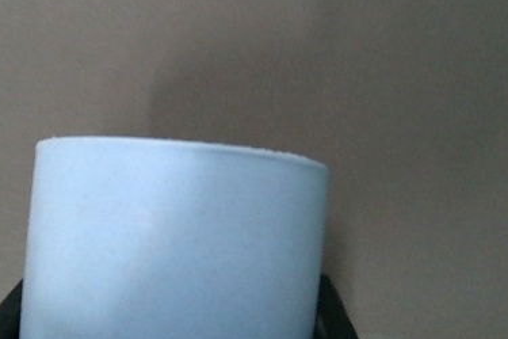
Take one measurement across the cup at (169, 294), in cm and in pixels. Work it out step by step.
Actual span ≈ 7.1 cm
Endpoints: (25, 284), (314, 306)
Span in the image = √((314 − 25)² + (306 − 284)²) = 290 px
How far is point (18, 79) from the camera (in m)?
0.204
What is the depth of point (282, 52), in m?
0.202
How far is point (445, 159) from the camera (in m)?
0.199
